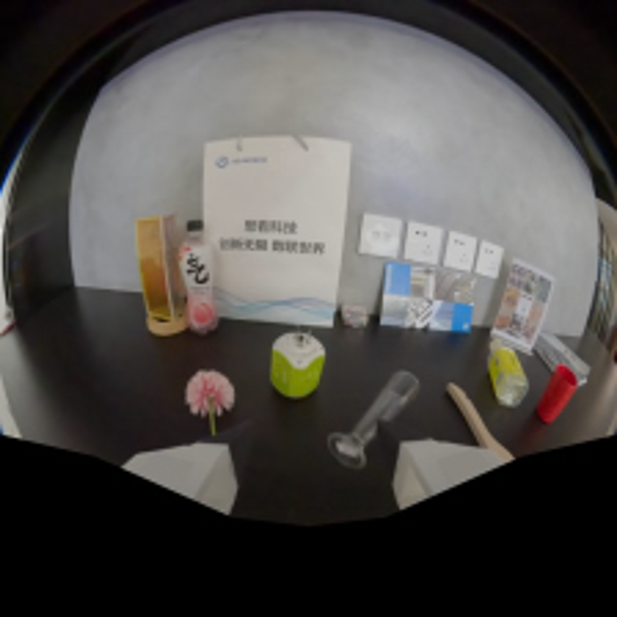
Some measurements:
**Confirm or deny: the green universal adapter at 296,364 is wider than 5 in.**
No

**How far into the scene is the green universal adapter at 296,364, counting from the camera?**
I'd say 266 mm.

